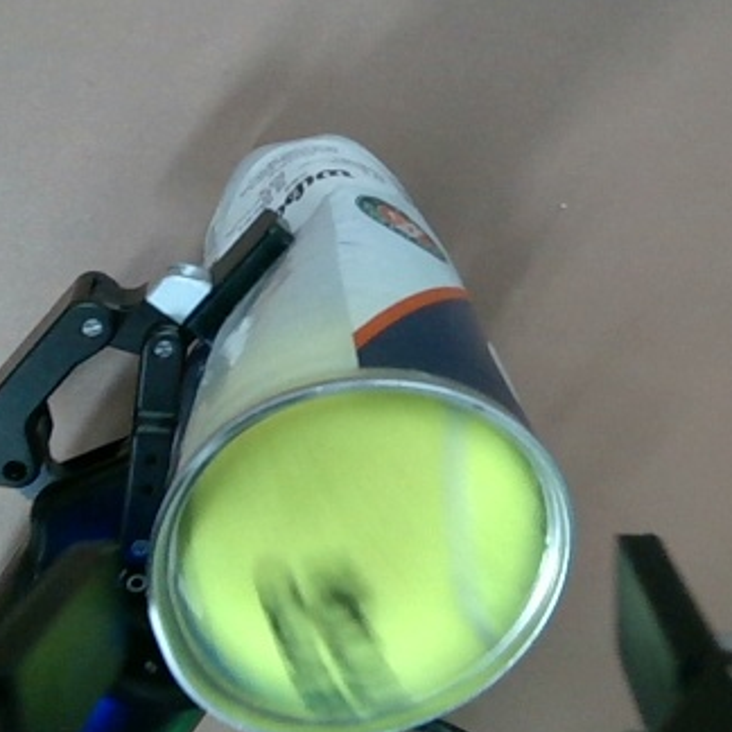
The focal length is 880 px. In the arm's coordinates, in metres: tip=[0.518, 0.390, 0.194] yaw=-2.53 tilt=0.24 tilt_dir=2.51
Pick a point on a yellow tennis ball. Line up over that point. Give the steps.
Yellow tennis ball: at (367, 563)
Going straight down, the gripper lands at: (370, 554)
Error right in the image ≈ 0.000 m
Error up in the image ≈ 0.010 m
Image right, in the arm's axes = (cos(yaw), sin(yaw)) = (cos(-2.53), sin(-2.53)) = (-0.819, -0.574)
Image up, in the arm's axes = (-sin(yaw), cos(yaw)) = (0.574, -0.819)
Move = error right × image right + error up × image up = 0.000 × (-0.819, -0.574) + 0.010 × (0.574, -0.819) = (0.006, -0.008) m
Target = tip + move = (0.518, 0.390) + (0.006, -0.008) = (0.524, 0.382) m
Distance to move = √(0.006² + (-0.008)²) = 0.010 m
Already lined up (within 0.02 m)? 0.010 < 0.02, so yes
